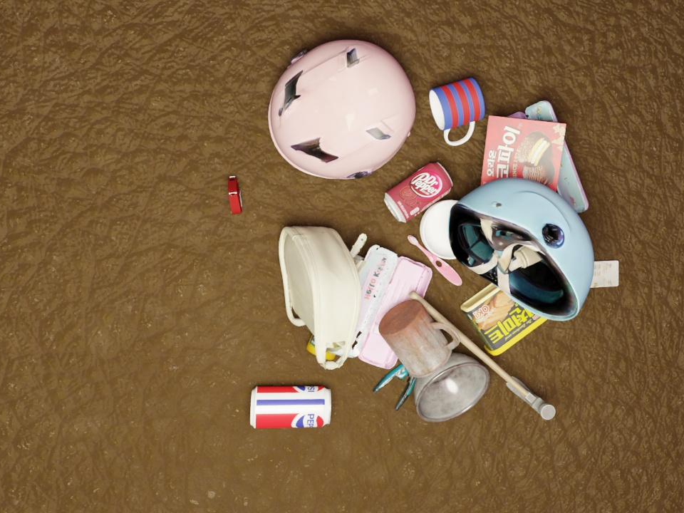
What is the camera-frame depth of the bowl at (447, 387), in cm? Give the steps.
Edge pixels: (417, 413), (485, 367)
Real size across the line of sight ≈ 14.8 cm
Apparent size = √((485 − 417)² + (413 − 367)²) = 82 px
Focal length ≈ 650 px
Distance from the camera = focal length × real size / apparent size = 650 × 14.8 / 82 = 117.3 cm
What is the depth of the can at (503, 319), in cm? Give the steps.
Edge pixels: (492, 355), (544, 317)
Real size across the line of sight ≈ 11.9 cm
Apparent size = √((544 − 492)² + (355 − 317)²) = 64 px
Distance from the camera = focal length × real size / apparent size = 650 × 11.9 / 64 = 120.9 cm
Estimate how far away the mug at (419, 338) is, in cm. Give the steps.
Edge pixels: (396, 305), (441, 368)
Real size across the line of sight ≈ 13.2 cm
Apparent size = √((441 − 396)² + (368 − 305)²) = 77 px
Distance from the camera = focal length × real size / apparent size = 650 × 13.2 / 77 = 111.4 cm
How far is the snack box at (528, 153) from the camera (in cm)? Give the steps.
Edge pixels: (484, 149), (561, 157)
Real size across the line of sight ≈ 13.8 cm
Apparent size = √((561 − 484)² + (157 − 149)²) = 77 px
Distance from the camera = focal length × real size / apparent size = 650 × 13.8 / 77 = 116.5 cm
